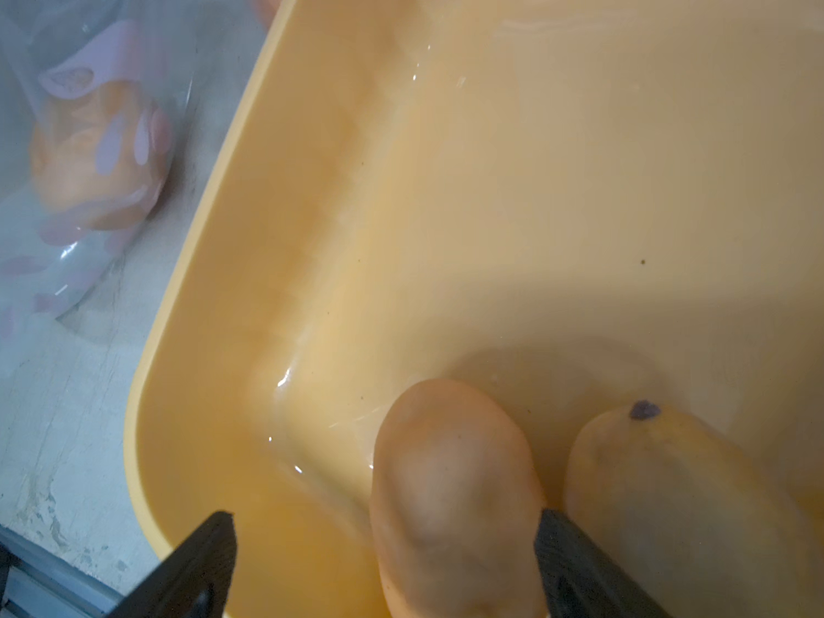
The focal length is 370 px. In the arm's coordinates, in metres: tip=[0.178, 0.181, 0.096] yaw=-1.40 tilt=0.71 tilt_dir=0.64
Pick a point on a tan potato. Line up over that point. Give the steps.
Tan potato: pixel (455, 500)
Going straight down, the gripper lands at: (419, 506)
Error right in the picture: about 0.012 m
Error up in the picture: about 0.003 m
Picture right, in the arm's axes = (cos(yaw), sin(yaw)) = (cos(-1.40), sin(-1.40)) = (0.170, -0.985)
Picture up, in the arm's axes = (-sin(yaw), cos(yaw)) = (0.985, 0.170)
Move = error right * picture right + error up * picture up = 0.012 * (0.170, -0.985) + 0.003 * (0.985, 0.170) = (0.005, -0.011) m
Goal = tip + move = (0.178, 0.181) + (0.005, -0.011) = (0.183, 0.170) m
Distance to move = sqrt(0.005^2 + (-0.011)^2) = 0.012 m
Lined up already (within 0.02 m)? 0.012 < 0.02, so yes
